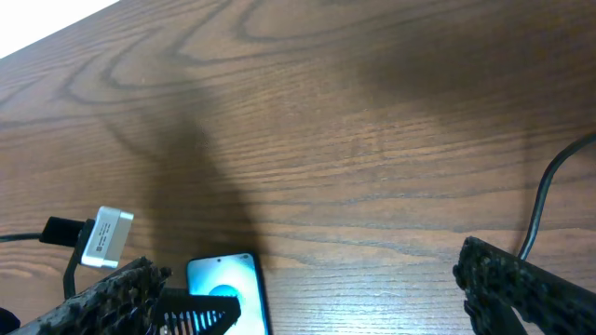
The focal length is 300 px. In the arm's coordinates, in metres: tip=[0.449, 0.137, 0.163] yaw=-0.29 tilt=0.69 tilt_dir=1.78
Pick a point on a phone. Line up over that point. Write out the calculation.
Phone: at (244, 287)
Where the gripper would land: (371, 240)
Offset right in the picture ~ -0.116 m
Offset up in the picture ~ -0.046 m
Picture right, in the arm's axes = (cos(yaw), sin(yaw)) = (cos(-0.29), sin(-0.29)) = (0.958, -0.286)
Picture up, in the arm's axes = (-sin(yaw), cos(yaw)) = (0.286, 0.958)
Move = offset right * picture right + offset up * picture up = -0.116 * (0.958, -0.286) + (-0.046) * (0.286, 0.958) = (-0.124, -0.011) m
Goal = tip + move = (0.449, 0.137) + (-0.124, -0.011) = (0.325, 0.126) m
Length of the move = sqrt((-0.124)**2 + (-0.011)**2) = 0.124 m
Lined up before moving (within 0.02 m)? 0.124 >= 0.02, so no
